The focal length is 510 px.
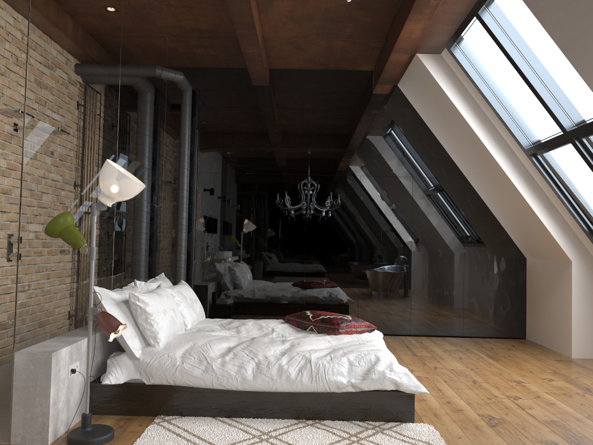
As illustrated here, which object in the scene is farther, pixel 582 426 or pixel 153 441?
pixel 582 426

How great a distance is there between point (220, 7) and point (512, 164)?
133 inches

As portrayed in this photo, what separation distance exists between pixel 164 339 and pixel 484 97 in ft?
12.8

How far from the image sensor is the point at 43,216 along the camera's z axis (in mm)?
3072

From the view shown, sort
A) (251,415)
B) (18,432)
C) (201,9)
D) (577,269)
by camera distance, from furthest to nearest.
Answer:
1. (577,269)
2. (201,9)
3. (251,415)
4. (18,432)

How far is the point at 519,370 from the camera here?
15.6 feet

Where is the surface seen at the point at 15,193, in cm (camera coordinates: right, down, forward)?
(-254, -26, 465)

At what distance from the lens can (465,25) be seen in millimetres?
4685

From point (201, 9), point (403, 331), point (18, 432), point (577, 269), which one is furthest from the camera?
point (403, 331)

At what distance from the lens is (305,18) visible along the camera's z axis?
5.12 metres

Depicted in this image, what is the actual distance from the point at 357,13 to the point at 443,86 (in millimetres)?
1235

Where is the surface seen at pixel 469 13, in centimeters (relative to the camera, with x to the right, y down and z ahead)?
(152, -183, 450)

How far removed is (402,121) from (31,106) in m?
4.67

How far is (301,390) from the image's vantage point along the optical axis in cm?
324

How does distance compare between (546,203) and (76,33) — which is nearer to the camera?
(76,33)

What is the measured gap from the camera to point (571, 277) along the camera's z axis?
17.6ft

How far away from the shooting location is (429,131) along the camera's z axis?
6.55 meters

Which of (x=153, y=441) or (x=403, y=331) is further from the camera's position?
(x=403, y=331)

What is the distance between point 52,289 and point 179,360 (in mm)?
909

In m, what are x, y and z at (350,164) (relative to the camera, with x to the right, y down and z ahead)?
(0.69, -0.74, 6.55)

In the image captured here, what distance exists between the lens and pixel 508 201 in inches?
230

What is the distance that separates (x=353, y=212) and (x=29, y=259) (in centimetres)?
425

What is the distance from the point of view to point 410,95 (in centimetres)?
640
